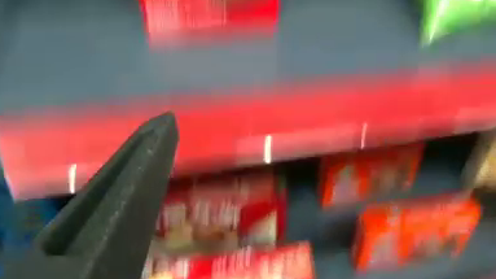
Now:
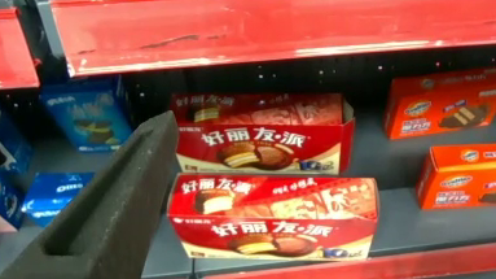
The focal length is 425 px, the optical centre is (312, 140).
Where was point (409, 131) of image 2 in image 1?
[340, 197]
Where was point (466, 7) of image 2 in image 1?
[366, 108]
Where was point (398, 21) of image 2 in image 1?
[310, 123]
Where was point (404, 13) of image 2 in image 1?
[315, 117]
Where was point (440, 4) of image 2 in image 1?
[344, 108]
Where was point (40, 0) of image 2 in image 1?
out of view
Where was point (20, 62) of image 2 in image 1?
out of view
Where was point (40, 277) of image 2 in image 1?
on the gripper
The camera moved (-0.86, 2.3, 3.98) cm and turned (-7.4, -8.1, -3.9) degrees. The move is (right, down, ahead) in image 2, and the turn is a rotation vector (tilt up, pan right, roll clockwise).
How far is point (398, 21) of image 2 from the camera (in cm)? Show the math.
Match in image 1: (310, 123)
Lens distortion: small
Without the rotation = (310, 123) rotated by (7.4, 8.1, 3.9) degrees = (374, 69)
Shift in y = 69 - 21 = 48 px
Pixels from centre = 69 - 140 = -71 px
Depth = (focal length * move down - pixels from centre * move ahead) / shift = (425 * 2.3 - (-71) * 3.98) / 48 = (977.5 - (-282.58)) / 48 = 1260.08 / 48 = 26.3 cm
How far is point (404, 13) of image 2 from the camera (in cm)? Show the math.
Match in image 1: (315, 117)
Lens distortion: small
Without the rotation = (315, 117) rotated by (7.4, 8.1, 3.9) degrees = (380, 63)
Shift in y = 63 - 13 = 50 px
Pixels from centre = 63 - 140 = -77 px
Depth = (focal length * move down - pixels from centre * move ahead) / shift = (425 * 2.3 - (-77) * 3.98) / 50 = (977.5 - (-306.46)) / 50 = 1283.96 / 50 = 25.7 cm
